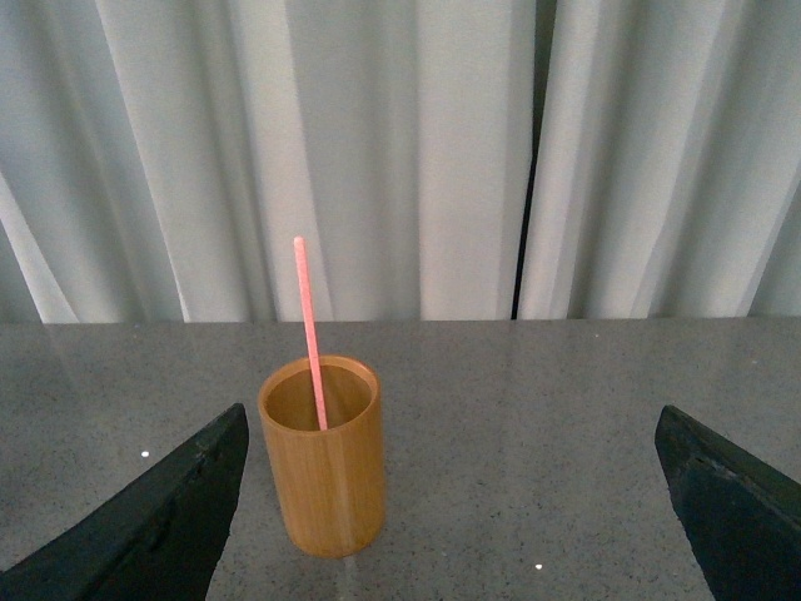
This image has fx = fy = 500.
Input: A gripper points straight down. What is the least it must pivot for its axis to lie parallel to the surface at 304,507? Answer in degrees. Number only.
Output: 1
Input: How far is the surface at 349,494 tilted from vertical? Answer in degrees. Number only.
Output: 1
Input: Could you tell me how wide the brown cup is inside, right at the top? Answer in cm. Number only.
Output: 7.6
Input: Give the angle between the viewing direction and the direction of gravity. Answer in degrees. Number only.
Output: 60
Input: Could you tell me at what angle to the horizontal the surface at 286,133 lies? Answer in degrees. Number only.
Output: 87
